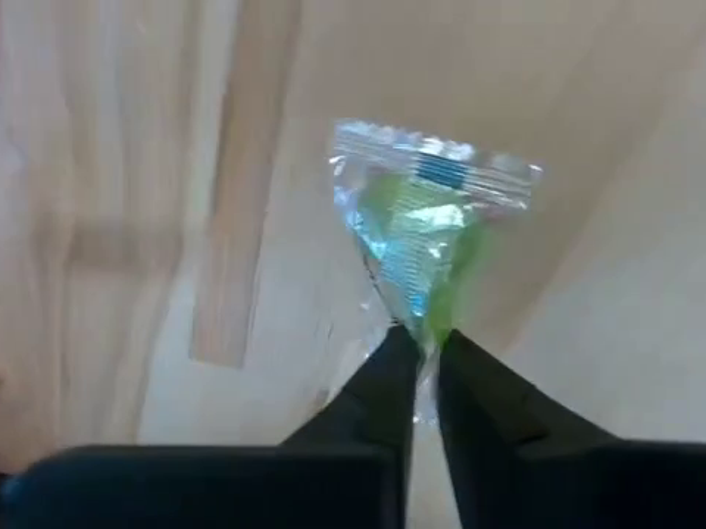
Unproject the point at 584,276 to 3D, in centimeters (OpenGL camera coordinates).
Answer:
(6.1, -0.3, -12.1)

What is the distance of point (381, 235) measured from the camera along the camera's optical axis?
0.362 feet

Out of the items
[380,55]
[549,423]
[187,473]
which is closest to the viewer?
[187,473]

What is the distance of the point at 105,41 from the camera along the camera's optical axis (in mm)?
98

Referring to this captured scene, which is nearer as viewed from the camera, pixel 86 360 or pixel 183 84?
pixel 183 84

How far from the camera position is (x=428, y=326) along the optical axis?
0.11 metres

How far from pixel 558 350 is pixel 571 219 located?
0.04 m

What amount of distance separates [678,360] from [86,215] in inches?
6.62

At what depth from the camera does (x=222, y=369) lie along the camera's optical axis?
148 millimetres

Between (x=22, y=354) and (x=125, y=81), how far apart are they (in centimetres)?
9.7

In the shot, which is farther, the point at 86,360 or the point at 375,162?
the point at 86,360

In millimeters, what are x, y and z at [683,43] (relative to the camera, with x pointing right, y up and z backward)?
(65, 44, -89)

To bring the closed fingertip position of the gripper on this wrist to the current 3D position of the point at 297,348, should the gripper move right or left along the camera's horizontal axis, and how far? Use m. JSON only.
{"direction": "left", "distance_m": 0.033}

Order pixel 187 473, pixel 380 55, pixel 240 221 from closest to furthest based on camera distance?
pixel 187 473
pixel 380 55
pixel 240 221

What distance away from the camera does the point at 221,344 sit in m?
0.14

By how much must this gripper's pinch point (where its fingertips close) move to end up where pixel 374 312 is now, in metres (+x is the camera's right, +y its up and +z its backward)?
(-0.011, 0.007, -0.023)

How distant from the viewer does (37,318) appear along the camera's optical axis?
5.55 inches

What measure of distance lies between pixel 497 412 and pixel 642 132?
7.4cm

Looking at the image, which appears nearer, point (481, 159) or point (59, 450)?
point (481, 159)

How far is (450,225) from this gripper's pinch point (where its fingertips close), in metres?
0.03

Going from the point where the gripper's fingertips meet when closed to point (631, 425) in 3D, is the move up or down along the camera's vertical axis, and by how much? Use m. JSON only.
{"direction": "down", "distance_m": 0.034}

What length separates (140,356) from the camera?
147 millimetres

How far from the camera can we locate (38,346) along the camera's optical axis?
0.15 metres

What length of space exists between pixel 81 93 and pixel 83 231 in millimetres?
36

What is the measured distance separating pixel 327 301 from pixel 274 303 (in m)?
0.01

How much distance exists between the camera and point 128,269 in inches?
5.09

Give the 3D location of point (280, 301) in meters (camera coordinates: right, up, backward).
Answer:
(-0.020, -0.010, -0.132)
